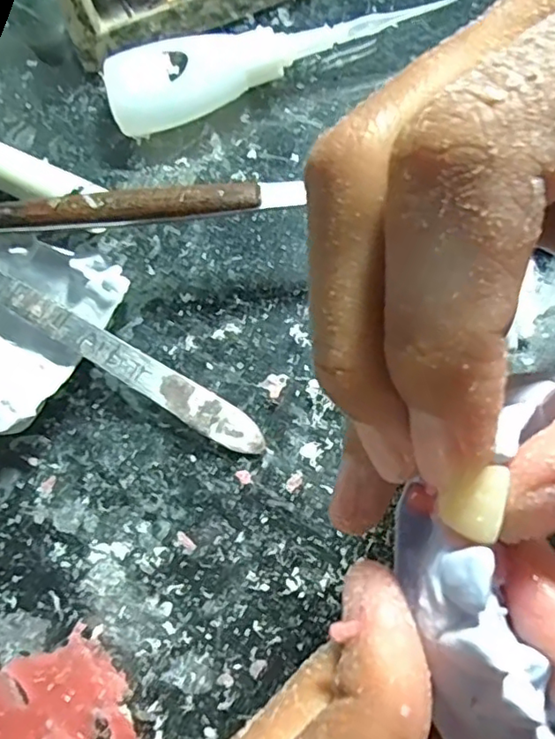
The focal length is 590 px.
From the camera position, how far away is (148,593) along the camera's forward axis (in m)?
0.17

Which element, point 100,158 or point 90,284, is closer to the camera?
point 90,284

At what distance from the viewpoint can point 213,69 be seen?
0.22 meters

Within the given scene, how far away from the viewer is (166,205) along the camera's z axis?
0.18 meters

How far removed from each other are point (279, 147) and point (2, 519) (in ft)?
0.51

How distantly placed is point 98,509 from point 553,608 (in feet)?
0.46

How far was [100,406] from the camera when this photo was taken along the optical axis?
193 millimetres

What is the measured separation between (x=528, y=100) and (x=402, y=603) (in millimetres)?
62

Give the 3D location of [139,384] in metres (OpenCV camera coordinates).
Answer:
(-0.041, 0.005, 0.182)

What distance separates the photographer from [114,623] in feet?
0.55

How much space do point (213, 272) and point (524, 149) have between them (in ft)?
0.50

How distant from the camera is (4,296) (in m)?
0.19

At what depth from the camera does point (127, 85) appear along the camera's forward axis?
21.5 centimetres

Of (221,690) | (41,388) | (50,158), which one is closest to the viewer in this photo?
(221,690)

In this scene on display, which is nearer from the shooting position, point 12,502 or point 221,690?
point 221,690

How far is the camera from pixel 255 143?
22.1 cm

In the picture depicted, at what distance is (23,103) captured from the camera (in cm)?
24.2

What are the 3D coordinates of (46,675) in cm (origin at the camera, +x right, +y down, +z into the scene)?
(-6.1, 8.1, 16.3)

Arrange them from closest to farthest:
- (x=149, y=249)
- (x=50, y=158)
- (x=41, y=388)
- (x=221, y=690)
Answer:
(x=221, y=690) → (x=41, y=388) → (x=149, y=249) → (x=50, y=158)

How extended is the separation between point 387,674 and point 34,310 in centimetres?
15.4

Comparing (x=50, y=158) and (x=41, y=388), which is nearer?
(x=41, y=388)

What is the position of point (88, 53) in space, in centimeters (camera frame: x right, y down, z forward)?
(-7.3, -12.3, 23.7)

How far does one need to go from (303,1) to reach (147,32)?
2.54 inches
